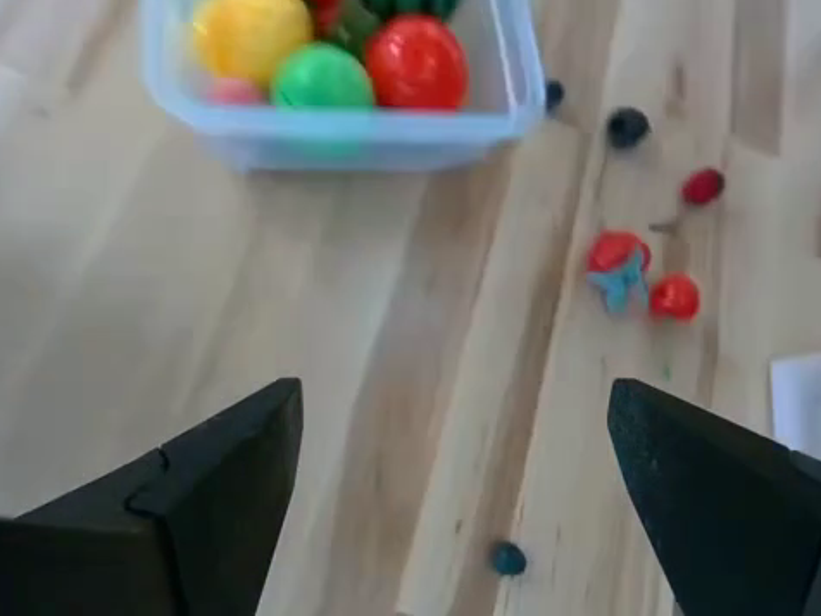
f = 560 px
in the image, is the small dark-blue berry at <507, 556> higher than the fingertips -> no
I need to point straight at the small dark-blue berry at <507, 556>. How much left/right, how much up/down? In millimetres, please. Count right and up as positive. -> +29, -131
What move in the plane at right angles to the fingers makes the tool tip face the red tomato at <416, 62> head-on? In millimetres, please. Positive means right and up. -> -12, +76
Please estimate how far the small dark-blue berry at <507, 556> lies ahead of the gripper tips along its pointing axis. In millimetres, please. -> 98
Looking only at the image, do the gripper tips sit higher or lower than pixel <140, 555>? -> higher
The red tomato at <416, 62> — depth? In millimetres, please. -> 269
